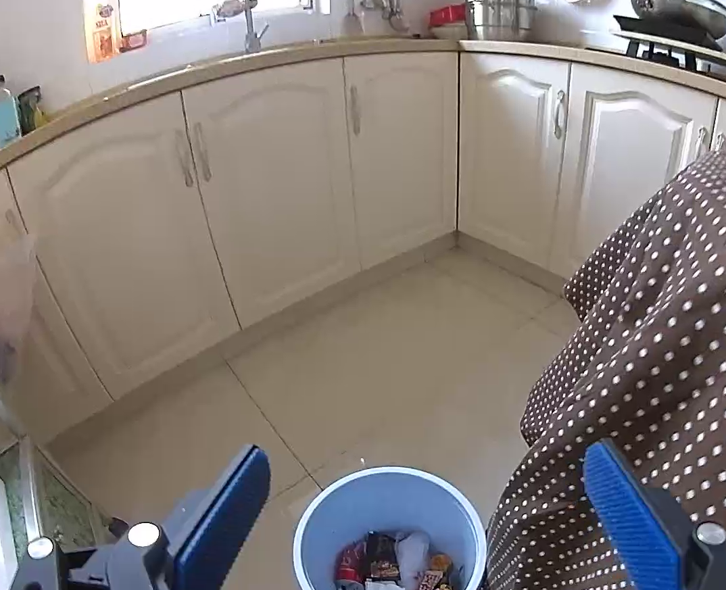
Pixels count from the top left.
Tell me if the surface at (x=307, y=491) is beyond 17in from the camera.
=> Yes.
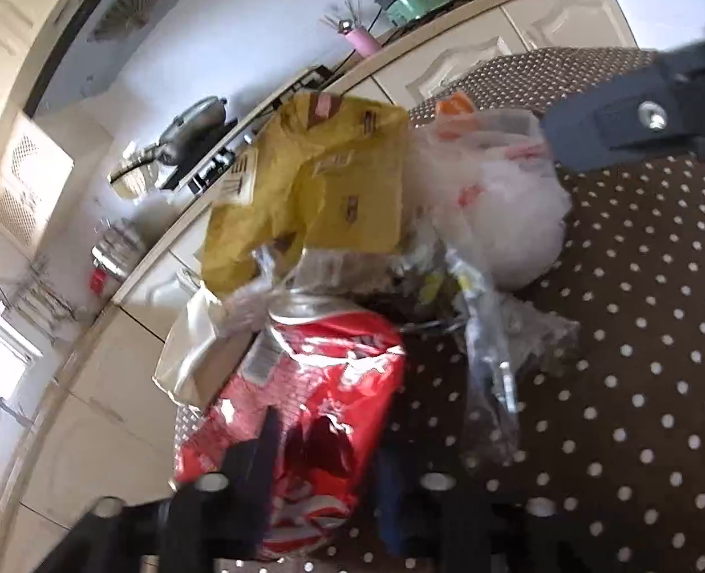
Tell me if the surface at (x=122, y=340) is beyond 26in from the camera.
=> Yes.
